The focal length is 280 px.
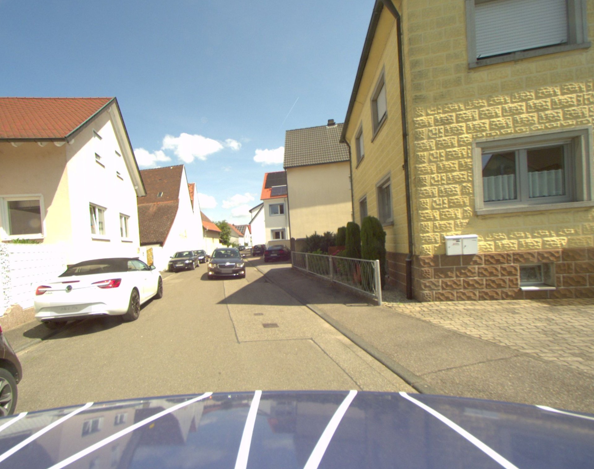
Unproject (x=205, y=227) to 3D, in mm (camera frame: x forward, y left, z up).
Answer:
(43707, 14954, 1076)

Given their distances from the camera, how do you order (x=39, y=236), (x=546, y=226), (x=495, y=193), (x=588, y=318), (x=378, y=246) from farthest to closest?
(x=39, y=236), (x=378, y=246), (x=495, y=193), (x=546, y=226), (x=588, y=318)

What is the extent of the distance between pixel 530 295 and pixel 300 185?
47.7 ft

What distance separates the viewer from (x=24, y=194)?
25.3ft

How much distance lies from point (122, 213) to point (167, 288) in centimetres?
485

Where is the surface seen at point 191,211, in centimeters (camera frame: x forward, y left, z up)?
(3242, 1284, 268)

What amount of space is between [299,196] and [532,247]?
1423 cm

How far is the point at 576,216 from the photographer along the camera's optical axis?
5.89m

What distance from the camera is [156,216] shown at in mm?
23563

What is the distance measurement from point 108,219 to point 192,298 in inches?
238

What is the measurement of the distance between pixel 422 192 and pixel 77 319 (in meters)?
7.18

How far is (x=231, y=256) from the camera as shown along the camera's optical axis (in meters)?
14.1

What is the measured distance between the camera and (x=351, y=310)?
6.65 metres

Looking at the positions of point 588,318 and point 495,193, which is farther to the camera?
point 495,193

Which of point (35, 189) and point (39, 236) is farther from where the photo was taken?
point (39, 236)

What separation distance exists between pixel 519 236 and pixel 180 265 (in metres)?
17.4

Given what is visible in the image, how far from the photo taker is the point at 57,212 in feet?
26.2

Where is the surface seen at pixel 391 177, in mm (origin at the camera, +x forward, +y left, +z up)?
(8027, -2419, 1480)

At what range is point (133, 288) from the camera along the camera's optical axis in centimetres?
604

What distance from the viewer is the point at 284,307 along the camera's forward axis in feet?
24.5

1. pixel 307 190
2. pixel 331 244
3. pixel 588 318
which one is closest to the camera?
pixel 588 318

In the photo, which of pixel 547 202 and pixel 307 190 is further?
pixel 307 190

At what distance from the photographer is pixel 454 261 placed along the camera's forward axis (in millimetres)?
5962
